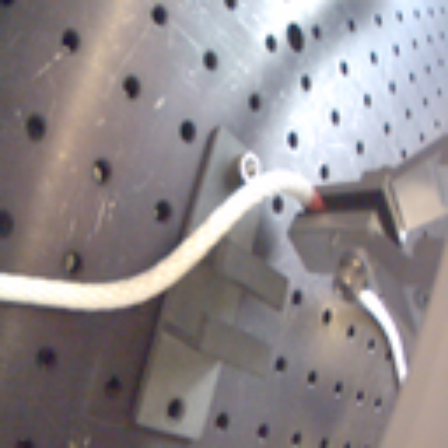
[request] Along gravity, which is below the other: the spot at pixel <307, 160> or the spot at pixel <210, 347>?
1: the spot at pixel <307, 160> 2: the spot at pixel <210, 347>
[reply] 1
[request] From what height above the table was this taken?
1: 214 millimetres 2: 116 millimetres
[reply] 2
